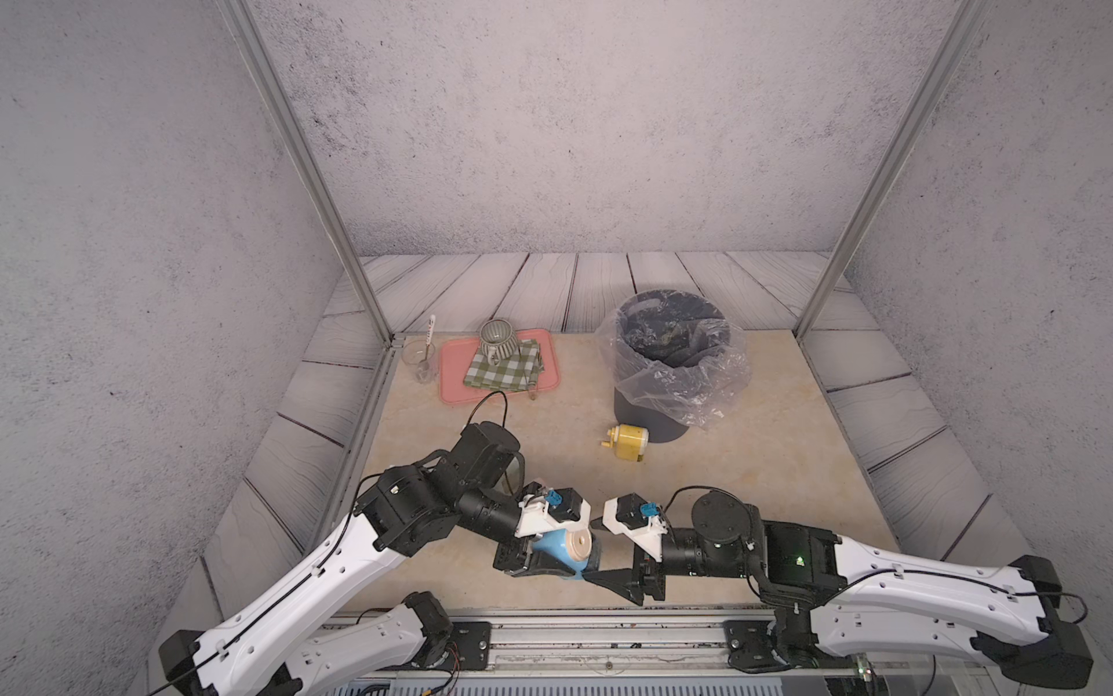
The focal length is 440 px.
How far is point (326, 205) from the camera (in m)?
0.950
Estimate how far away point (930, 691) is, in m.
0.703
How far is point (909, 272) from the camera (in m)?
0.880
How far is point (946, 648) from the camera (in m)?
0.504
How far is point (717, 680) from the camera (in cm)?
71.8
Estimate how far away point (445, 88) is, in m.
0.814
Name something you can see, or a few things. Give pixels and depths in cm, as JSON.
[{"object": "clear glass with stick", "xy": [421, 353], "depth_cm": 112.6}, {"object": "dark grey trash bin", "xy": [670, 345], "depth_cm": 97.4}, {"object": "ribbed grey cup", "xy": [499, 343], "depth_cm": 111.2}, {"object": "green checkered cloth", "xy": [522, 370], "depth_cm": 113.2}, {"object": "aluminium mounting rail", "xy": [464, 644], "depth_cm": 74.2}, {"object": "clear plastic bin liner", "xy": [673, 348], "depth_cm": 99.1}]
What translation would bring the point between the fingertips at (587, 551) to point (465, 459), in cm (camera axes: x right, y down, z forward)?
-14.1, -14.9, -10.7
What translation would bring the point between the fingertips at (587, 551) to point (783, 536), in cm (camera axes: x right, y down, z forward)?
22.3, -5.6, -9.0
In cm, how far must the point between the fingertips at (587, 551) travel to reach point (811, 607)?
26.7
